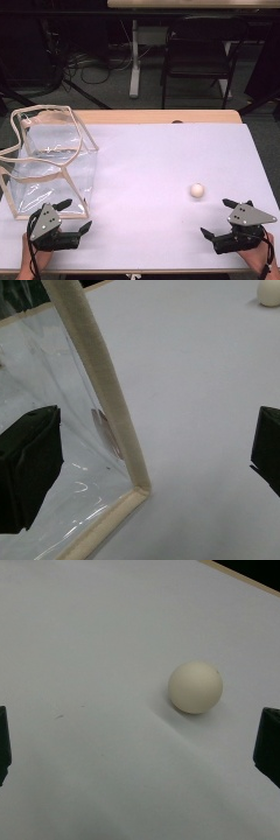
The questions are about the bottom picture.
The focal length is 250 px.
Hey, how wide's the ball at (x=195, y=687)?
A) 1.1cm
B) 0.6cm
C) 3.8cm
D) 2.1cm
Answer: C) 3.8cm
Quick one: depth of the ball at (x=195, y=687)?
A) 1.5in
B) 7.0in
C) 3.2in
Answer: B) 7.0in
